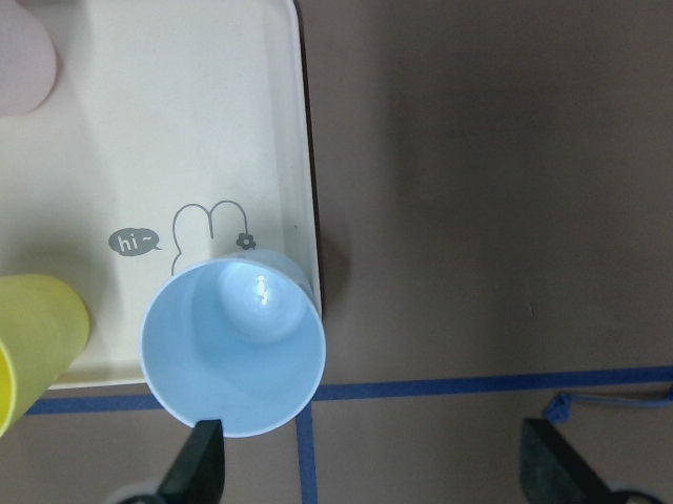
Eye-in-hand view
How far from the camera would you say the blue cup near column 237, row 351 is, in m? 0.264 m.
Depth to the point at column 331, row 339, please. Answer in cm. 28.9 cm.
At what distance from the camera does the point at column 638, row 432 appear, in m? 0.300 m.
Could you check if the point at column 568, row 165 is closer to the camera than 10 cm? Nope.
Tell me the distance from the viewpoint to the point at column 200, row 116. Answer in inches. 10.4 in.
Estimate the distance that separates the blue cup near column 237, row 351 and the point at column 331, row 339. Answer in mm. 57 mm.
